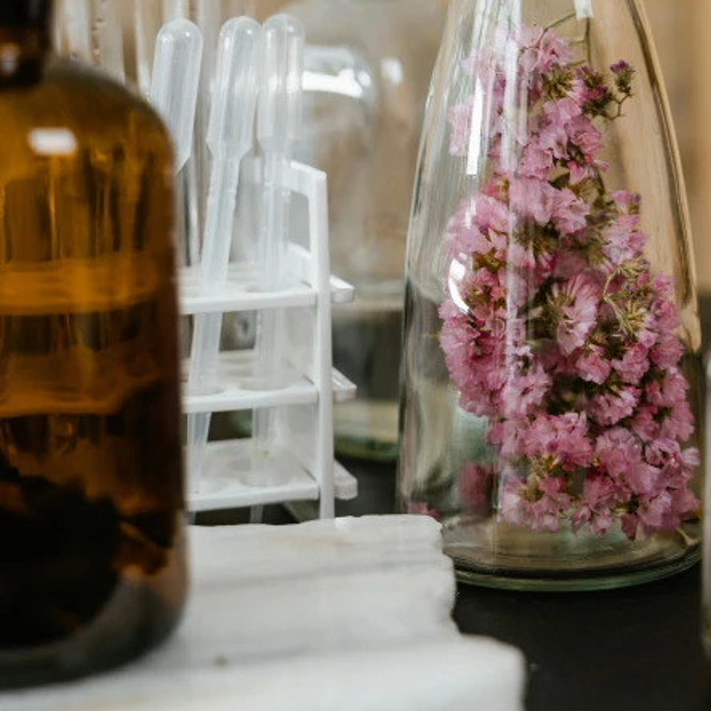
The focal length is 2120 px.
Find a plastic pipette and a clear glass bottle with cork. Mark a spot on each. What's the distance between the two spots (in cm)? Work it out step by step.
Plastic pipette: pixel (276, 194), depth: about 55.5 cm
Clear glass bottle with cork: pixel (364, 90), depth: about 64.2 cm
Gap in the image plane: about 3.5 cm
Depth gap = 64.2 - 55.5 = 8.7 cm
Distance = sqrt(gap in the image plane^2 + depth gap^2) = sqrt(3.5^2 + 8.7^2) = 9.4 cm
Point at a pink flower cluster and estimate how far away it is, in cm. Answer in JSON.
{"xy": [564, 309], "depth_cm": 49.5}
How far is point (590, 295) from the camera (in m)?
0.497
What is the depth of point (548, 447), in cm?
49.3
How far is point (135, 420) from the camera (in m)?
0.449
